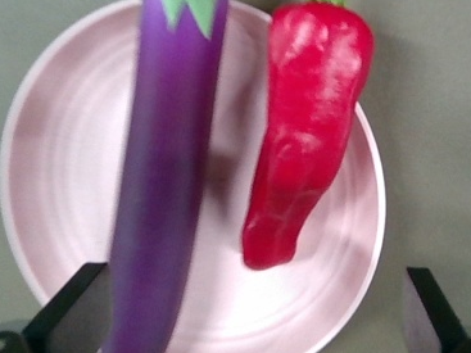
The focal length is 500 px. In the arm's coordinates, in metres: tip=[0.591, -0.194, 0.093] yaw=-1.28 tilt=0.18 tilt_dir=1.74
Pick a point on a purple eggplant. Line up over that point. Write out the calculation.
Purple eggplant: pixel (171, 166)
Spot straight below the gripper: (291, 234)
Offset right in the image ≈ -0.049 m
Offset up in the image ≈ 0.034 m
Image right, in the arm's axes = (cos(yaw), sin(yaw)) = (cos(-1.28), sin(-1.28)) = (0.287, -0.958)
Image up, in the arm's axes = (-sin(yaw), cos(yaw)) = (0.958, 0.287)
Move = offset right × image right + offset up × image up = -0.049 × (0.287, -0.958) + 0.034 × (0.958, 0.287) = (0.019, 0.057) m
Goal = tip + move = (0.591, -0.194) + (0.019, 0.057) = (0.610, -0.137) m
Length of the move = √(0.019² + 0.057²) = 0.060 m
Already lined up (within 0.02 m)? 0.060 ≥ 0.02, so no
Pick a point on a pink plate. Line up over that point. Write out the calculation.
Pink plate: pixel (55, 166)
Spot straight below the gripper: (291, 234)
Offset right in the image ≈ -0.136 m
Offset up in the image ≈ 0.025 m
Image right, in the arm's axes = (cos(yaw), sin(yaw)) = (cos(-1.28), sin(-1.28)) = (0.287, -0.958)
Image up, in the arm's axes = (-sin(yaw), cos(yaw)) = (0.958, 0.287)
Move = offset right × image right + offset up × image up = -0.136 × (0.287, -0.958) + 0.025 × (0.958, 0.287) = (-0.015, 0.137) m
Goal = tip + move = (0.591, -0.194) + (-0.015, 0.137) = (0.576, -0.057) m
Length of the move = √((-0.015)² + 0.137²) = 0.138 m
Already lined up (within 0.02 m)? 0.138 ≥ 0.02, so no
